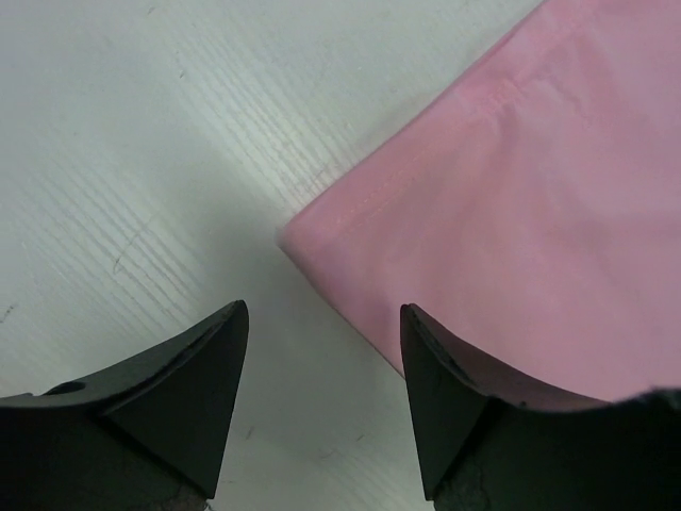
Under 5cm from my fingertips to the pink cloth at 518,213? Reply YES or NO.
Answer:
NO
